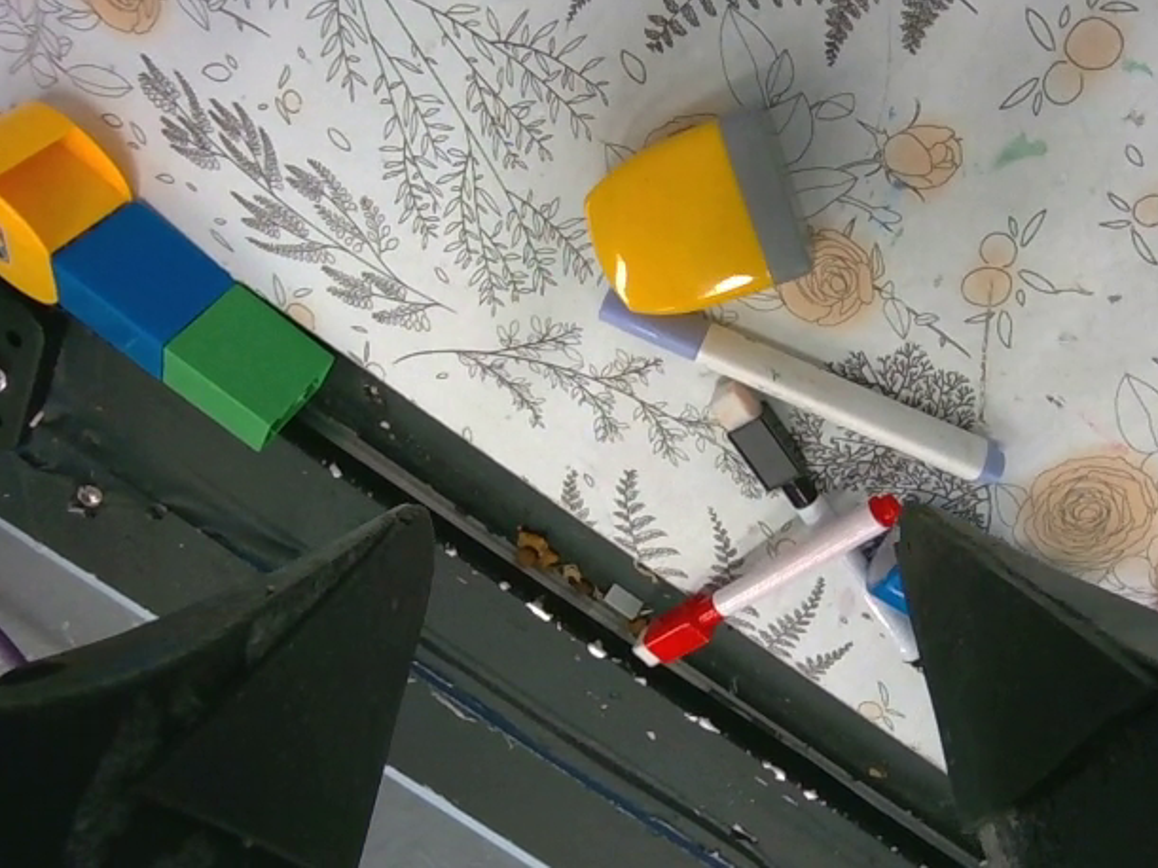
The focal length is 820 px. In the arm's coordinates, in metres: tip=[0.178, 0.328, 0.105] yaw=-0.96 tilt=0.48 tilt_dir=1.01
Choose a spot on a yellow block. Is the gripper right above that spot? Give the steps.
Yellow block: pixel (25, 177)
Spot straight below the gripper: (730, 355)
Error right in the picture ≈ -0.198 m
Error up in the picture ≈ 0.048 m
Picture right, in the arm's axes = (cos(yaw), sin(yaw)) = (cos(-0.96), sin(-0.96)) = (0.574, -0.819)
Picture up, in the arm's axes = (-sin(yaw), cos(yaw)) = (0.819, 0.574)
Move = error right · picture right + error up · picture up = -0.198 · (0.574, -0.819) + 0.048 · (0.819, 0.574) = (-0.074, 0.190) m
New position = tip + move = (0.178, 0.328) + (-0.074, 0.190) = (0.104, 0.518) m
Distance to move = √((-0.074)² + 0.190²) = 0.204 m
Lined up (within 0.02 m)? 0.204 ≥ 0.02, so no
